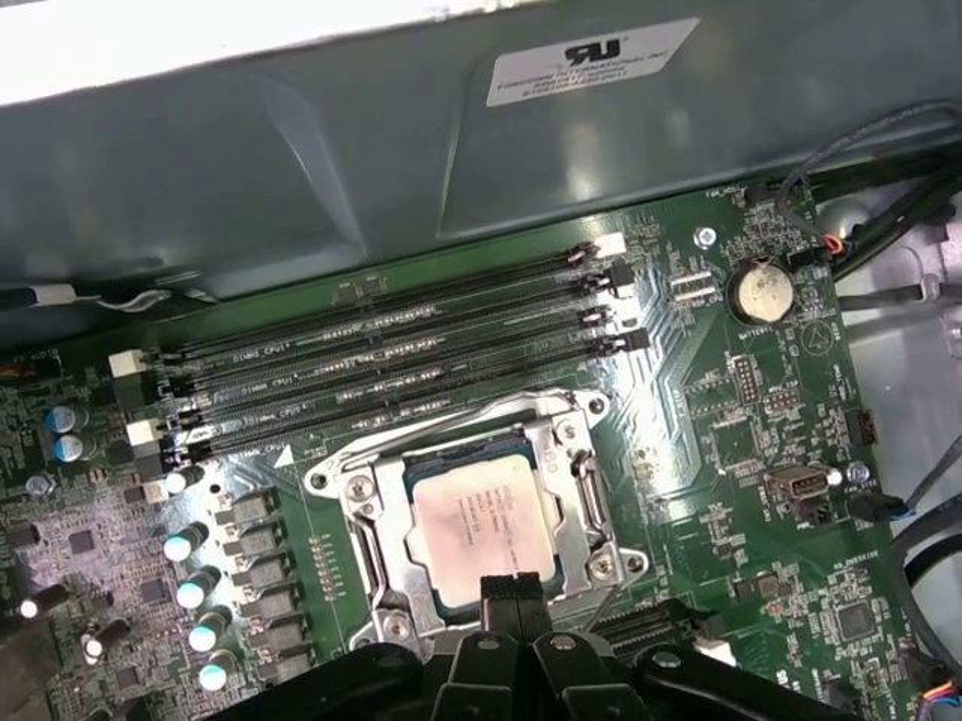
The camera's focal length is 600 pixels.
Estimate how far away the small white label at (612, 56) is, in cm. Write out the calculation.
Actual span: about 3.0 cm
Opposite edges: (492, 82), (681, 42)
Apparent span = sqrt((681 - 492)^2 + (82 - 42)^2) = 193 px
Depth = focal length * actual span / apparent span = 600 * 3.0 / 193 = 9.3 cm
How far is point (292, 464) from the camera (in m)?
0.190
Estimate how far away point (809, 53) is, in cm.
10.9
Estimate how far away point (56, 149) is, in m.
0.080
